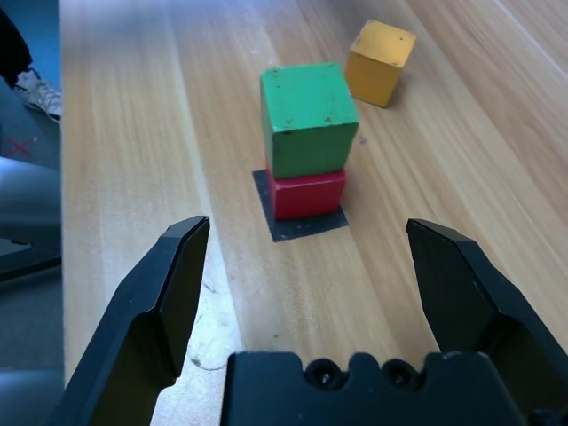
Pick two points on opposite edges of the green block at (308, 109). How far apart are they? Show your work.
True size ≈ 5.7 cm
Edges: (302, 65), (317, 174)
Size in the image = √((317 - 302)² + (174 - 65)²) = 110 px
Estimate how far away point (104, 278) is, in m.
0.203
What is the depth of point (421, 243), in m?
0.121
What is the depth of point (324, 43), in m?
0.304
